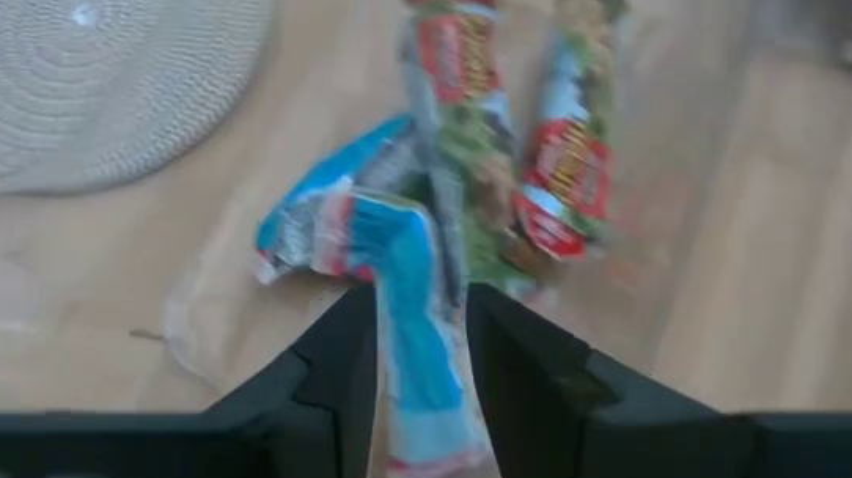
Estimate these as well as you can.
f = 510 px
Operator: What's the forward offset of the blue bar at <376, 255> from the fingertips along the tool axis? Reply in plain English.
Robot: Moving straight along its axis, the tool tip reaches the level of the blue bar at <376, 255> after 7.6 centimeters.
